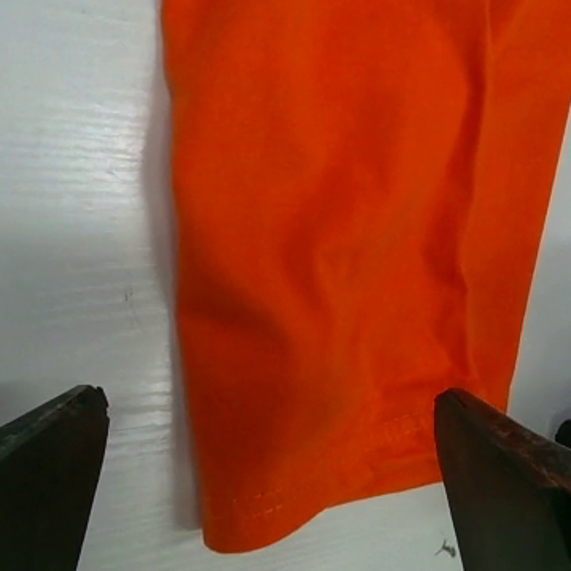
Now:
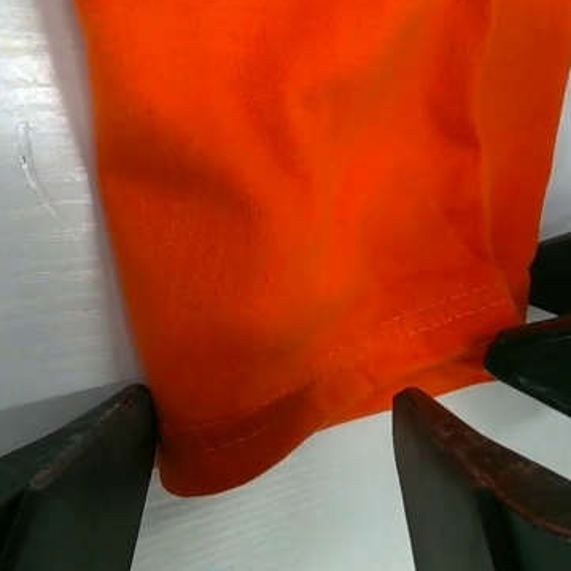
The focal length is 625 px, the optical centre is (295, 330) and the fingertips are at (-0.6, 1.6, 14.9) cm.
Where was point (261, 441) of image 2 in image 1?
[283, 512]
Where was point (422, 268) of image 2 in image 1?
[416, 381]
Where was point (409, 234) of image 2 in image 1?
[406, 356]
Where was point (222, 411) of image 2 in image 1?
[254, 487]
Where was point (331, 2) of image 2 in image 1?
[350, 191]
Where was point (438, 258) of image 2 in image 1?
[430, 374]
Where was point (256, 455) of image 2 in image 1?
[279, 524]
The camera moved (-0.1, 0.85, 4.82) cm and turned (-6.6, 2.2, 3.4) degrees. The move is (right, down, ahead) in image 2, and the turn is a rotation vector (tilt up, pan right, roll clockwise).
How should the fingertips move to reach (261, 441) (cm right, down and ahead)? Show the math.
Same point in image 1: (283, 512)
Lens distortion: small
Without the rotation = (283, 512) rotated by (6.6, -2.2, -3.4) degrees = (268, 437)
Disparity in x = 268 − 261 = 7 px, too small to triangulate
Depth by eye ≈ 15.3 cm
Right of the camera = (x − centre x) × depth / focal length = (261 − 295) × 15.3 / 625 = -0.8 cm
Down from the camera = (y − centre y) × depth / focal length = (441 − 330) × 15.3 / 625 = 2.7 cm
Offset = (right, down, depth) − fingertips = (-0.8, 2.7, 15.3) − (-0.6, 1.6, 14.9) = (-0.2, 1.1, 0.4) cm
Between the fingers? yes
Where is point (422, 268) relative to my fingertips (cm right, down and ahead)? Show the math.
Same point in image 1: (416, 381)
Lens distortion: small
Without the rotation = (416, 381) rotated by (6.6, -2.2, -3.4) degrees = (392, 302)
Disparity in y = 302 − 268 = 34 px
Pixels from centre = 302 − 330 = -28 px
Depth = (focal length × move down − pixels from centre × move ahead) / disparity = (625 × 0.85 − (-28) × 4.82) / 34 = (531.25 − (-134.96)) / 34 = 666.21 / 34 = 19.6 cm
Right of the camera = (x − centre x) × depth / focal length = (422 − 295) × 19.6 / 625 = 4.0 cm
Down from the camera = (y − centre y) × depth / focal length = (268 − 330) × 19.6 / 625 = -1.9 cm
Offset = (right, down, depth) − fingertips = (4.0, -1.9, 19.6) − (-0.6, 1.6, 14.9) = (4.6, -3.5, 4.7) cm
Between the fingers? no
